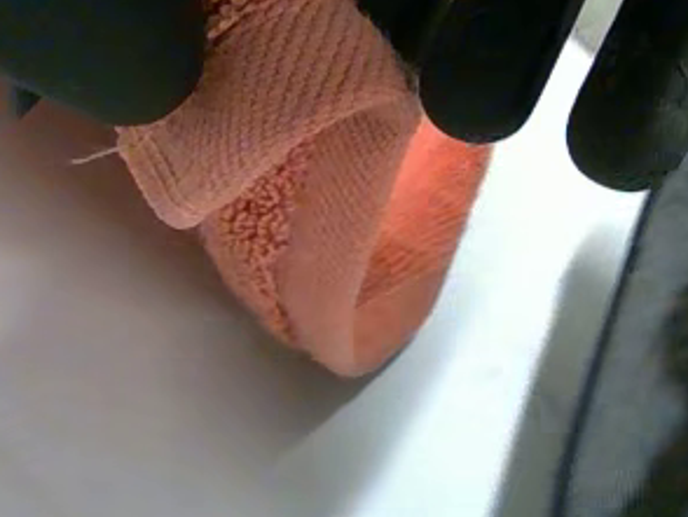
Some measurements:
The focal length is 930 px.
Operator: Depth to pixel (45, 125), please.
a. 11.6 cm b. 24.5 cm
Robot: b. 24.5 cm
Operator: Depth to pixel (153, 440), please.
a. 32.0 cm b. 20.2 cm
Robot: b. 20.2 cm
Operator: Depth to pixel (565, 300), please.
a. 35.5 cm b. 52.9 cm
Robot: a. 35.5 cm
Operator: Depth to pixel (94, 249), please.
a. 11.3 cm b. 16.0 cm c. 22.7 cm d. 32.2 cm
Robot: c. 22.7 cm
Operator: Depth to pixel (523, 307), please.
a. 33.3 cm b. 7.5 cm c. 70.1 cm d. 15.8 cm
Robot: a. 33.3 cm
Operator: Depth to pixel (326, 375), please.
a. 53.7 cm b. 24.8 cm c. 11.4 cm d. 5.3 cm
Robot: b. 24.8 cm
